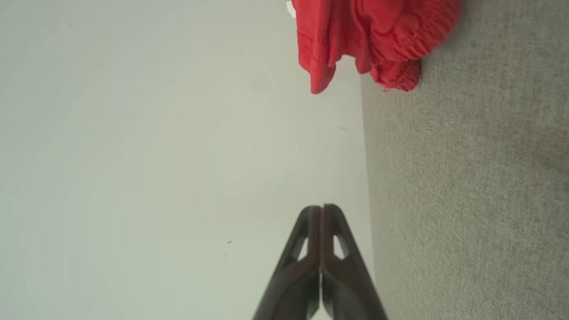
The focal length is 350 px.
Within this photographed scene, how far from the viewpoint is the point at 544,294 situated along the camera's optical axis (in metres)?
0.14

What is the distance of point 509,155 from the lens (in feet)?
0.50

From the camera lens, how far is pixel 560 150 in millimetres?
121

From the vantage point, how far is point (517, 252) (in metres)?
0.15

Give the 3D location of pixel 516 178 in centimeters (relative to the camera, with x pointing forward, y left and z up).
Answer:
(14.9, -10.9, -0.9)

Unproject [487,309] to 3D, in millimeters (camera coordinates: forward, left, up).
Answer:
(185, -120, -89)

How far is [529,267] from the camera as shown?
0.15 m

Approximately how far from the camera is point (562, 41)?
114 mm

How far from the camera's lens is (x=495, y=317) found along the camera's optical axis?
0.584 ft

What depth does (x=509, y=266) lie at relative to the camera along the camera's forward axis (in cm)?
16.1

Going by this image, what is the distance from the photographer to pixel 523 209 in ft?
0.48
